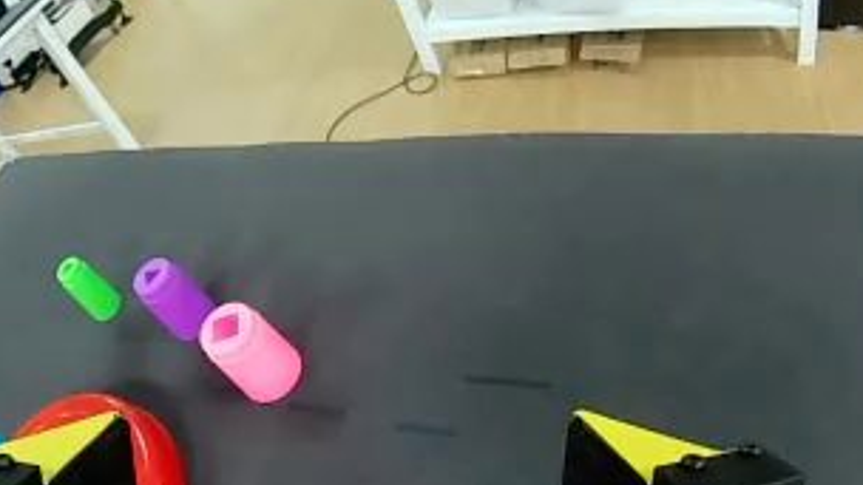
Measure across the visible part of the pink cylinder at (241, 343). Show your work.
Actual size ≈ 6.1 cm
Opposite edges: (211, 313), (287, 389)
Size in the image = sqrt((287 - 211)^2 + (389 - 313)^2) = 107 px
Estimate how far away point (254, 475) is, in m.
0.308
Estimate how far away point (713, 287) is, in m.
0.274
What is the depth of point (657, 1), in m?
1.345
